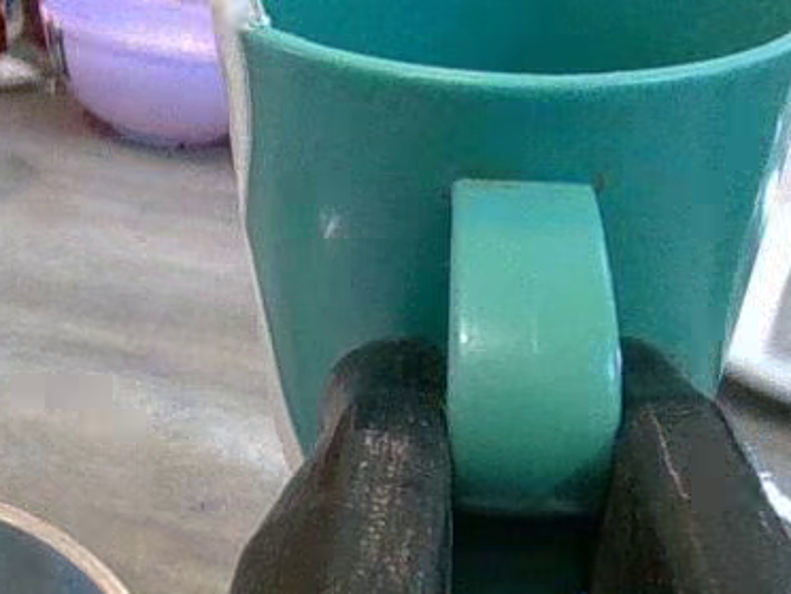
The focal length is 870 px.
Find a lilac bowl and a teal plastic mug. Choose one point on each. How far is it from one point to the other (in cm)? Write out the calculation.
Lilac bowl: pixel (132, 52), depth ≈ 42.8 cm
Teal plastic mug: pixel (511, 133), depth ≈ 8.7 cm
Offset in the image plane ≈ 19.1 cm
Depth offset = 42.8 - 8.7 = 34.1 cm
Total distance = √(offset in the image plane² + depth offset²) = √(19.1² + 34.1²) = 39.1 cm
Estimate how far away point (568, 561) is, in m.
0.08
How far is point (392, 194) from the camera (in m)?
0.10
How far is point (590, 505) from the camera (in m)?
0.07
